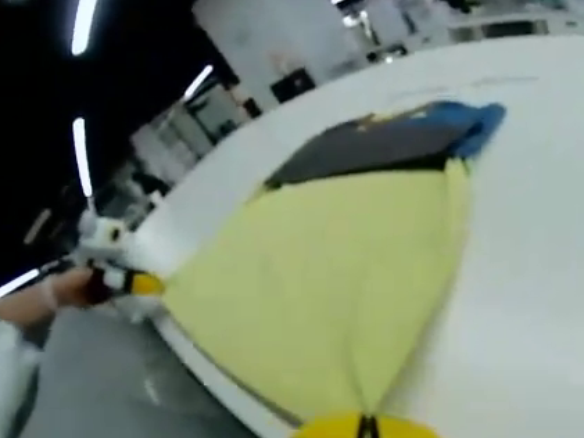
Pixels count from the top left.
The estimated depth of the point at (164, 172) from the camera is 231 in.
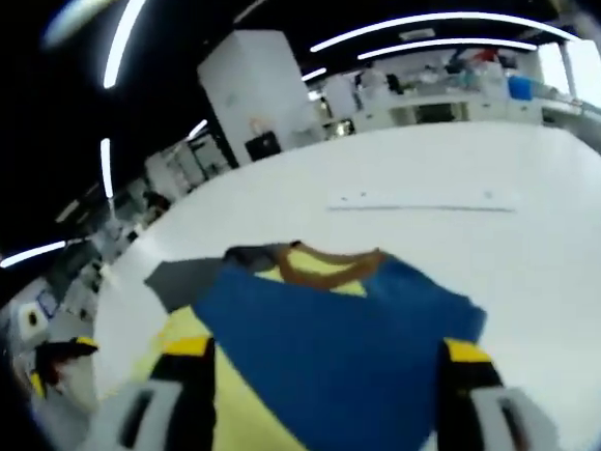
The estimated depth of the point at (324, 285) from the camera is 8 in.
